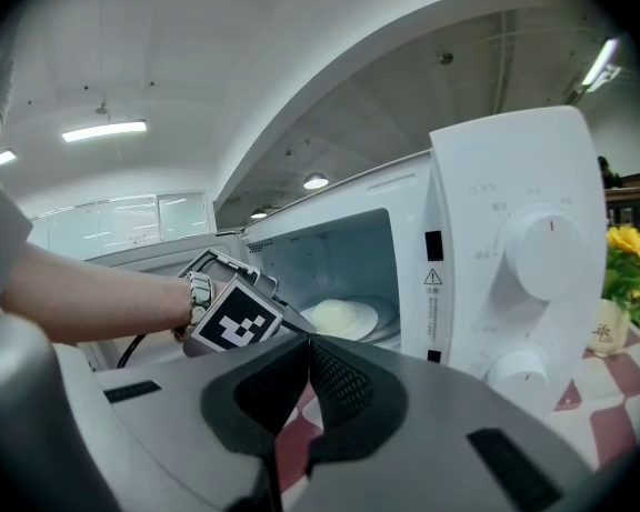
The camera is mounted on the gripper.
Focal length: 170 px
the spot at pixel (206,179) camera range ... 2.727 meters
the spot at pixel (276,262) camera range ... 0.377 meters
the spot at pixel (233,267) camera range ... 0.193 meters
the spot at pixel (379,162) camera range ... 4.310 meters
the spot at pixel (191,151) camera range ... 2.437 meters
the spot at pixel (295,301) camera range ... 0.410 meters
